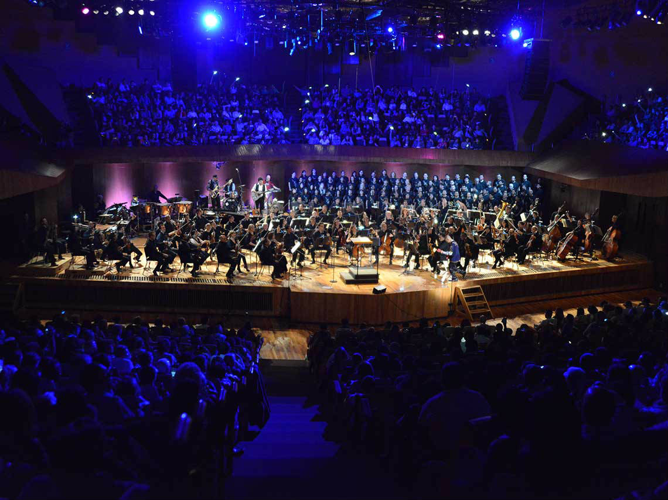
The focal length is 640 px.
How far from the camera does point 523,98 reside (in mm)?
23297

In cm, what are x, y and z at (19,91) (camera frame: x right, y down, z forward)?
(-924, -467, 1866)

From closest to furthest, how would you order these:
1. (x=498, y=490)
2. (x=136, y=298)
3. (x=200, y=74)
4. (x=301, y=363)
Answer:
(x=498, y=490), (x=301, y=363), (x=136, y=298), (x=200, y=74)

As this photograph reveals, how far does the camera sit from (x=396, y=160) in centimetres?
2248

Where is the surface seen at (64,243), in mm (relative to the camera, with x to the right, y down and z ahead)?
(-6420, -146, 15133)

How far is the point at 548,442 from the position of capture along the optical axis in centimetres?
276

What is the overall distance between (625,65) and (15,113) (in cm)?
1876

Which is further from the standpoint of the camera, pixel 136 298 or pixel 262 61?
pixel 262 61

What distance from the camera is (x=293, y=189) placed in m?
21.9

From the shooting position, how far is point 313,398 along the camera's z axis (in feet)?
28.0

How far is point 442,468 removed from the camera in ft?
10.6

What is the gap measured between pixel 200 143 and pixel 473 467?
759 inches

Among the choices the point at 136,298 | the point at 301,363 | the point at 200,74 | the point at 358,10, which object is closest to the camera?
the point at 301,363

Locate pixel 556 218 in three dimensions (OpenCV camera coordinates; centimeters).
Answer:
(616, -88, 1758)

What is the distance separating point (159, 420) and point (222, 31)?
2169cm

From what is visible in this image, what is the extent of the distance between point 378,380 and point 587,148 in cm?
1630

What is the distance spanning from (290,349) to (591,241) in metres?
9.14

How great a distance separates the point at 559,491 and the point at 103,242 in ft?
44.7

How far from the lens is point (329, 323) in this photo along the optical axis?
13.7 m

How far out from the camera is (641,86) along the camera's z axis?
789 inches

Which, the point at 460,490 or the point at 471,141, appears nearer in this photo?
the point at 460,490

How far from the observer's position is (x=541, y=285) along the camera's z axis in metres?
15.5
